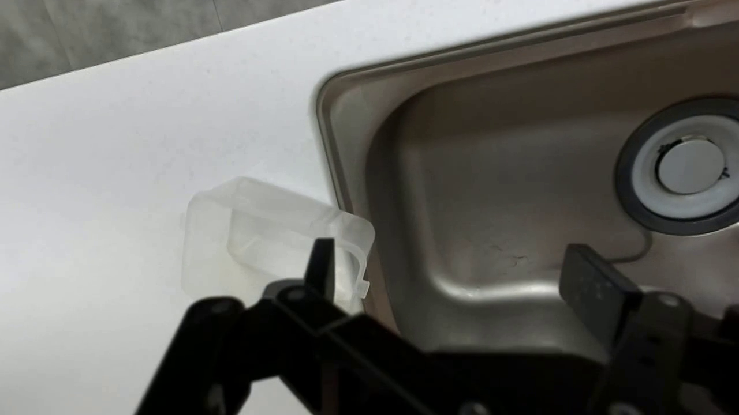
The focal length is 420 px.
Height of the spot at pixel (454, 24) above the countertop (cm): 0.0
